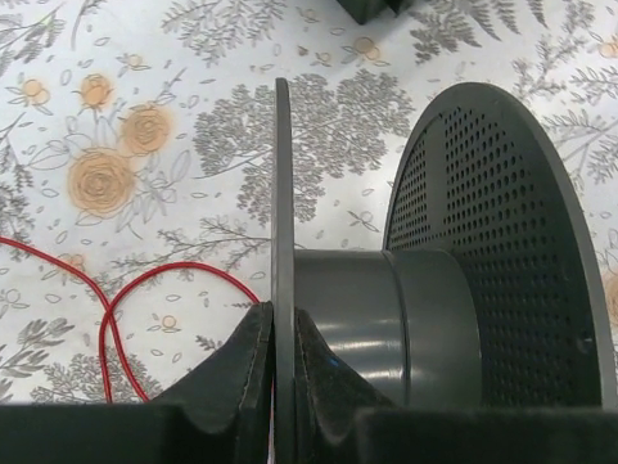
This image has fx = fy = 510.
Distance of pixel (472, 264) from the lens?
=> Approximately 0.164m
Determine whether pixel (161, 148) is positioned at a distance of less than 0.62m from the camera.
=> Yes
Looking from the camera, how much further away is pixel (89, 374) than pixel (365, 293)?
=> Approximately 0.121m
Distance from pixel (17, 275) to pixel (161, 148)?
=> Approximately 0.114m
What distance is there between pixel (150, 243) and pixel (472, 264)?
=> Approximately 0.196m
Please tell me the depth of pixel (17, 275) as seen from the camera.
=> Approximately 0.289m
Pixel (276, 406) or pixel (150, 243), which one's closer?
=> Pixel (276, 406)
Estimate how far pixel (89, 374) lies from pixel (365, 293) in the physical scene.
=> Approximately 0.201m
